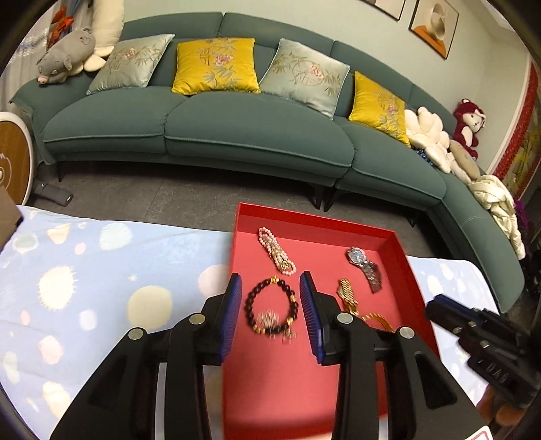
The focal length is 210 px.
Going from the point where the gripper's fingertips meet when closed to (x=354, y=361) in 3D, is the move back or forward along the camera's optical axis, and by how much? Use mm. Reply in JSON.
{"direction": "back", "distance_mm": 75}

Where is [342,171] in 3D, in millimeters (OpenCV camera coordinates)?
(280, -223, 780)

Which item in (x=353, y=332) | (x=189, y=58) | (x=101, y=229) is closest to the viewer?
(x=353, y=332)

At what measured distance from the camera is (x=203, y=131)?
0.62m

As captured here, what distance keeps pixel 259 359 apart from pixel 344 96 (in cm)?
127.7

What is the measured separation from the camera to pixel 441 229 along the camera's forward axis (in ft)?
3.02

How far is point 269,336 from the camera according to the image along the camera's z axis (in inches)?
7.56

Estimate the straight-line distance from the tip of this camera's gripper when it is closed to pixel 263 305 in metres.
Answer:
0.10

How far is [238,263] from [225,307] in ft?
0.51

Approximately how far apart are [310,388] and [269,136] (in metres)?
0.69

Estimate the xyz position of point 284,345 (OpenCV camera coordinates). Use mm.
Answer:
(13, 119, 190)

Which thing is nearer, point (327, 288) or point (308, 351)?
point (308, 351)

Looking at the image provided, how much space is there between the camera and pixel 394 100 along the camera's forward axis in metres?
0.97

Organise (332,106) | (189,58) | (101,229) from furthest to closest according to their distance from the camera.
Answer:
(332,106) → (189,58) → (101,229)

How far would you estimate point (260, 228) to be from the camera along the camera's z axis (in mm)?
270

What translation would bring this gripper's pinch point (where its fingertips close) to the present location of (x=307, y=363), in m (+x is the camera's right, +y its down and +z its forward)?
(0.036, 0.104, 0.049)

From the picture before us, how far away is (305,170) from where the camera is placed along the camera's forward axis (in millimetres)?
763

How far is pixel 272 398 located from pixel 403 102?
1.62m

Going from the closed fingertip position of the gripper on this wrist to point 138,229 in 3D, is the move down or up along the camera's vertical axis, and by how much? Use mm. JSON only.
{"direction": "up", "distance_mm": 32}

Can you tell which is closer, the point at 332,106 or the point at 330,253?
the point at 330,253

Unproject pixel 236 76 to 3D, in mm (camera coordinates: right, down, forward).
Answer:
(-168, -712, 793)

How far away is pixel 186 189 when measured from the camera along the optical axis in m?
0.89

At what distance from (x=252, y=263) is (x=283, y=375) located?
0.440ft

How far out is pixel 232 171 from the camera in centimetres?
105.5

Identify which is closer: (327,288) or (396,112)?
(327,288)

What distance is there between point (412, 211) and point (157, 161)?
1493 mm

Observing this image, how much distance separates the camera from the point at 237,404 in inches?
5.33
